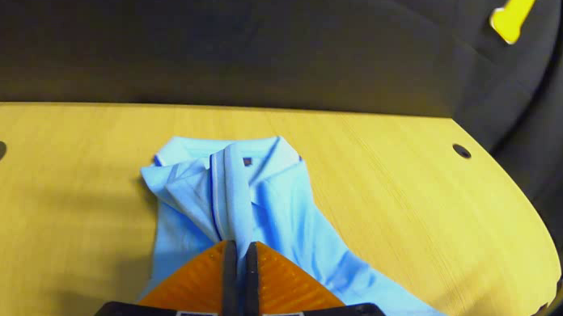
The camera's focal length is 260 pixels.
depth of pixel (138,122) (inches) = 11
pixel (360,40) depth estimate (inches) = 12
pixel (91,229) depth estimate (inches) = 7
camera depth of pixel (225,18) (inches) = 9
pixel (294,246) distance from lens (inches) = 9
camera depth of pixel (195,207) (inches) = 8
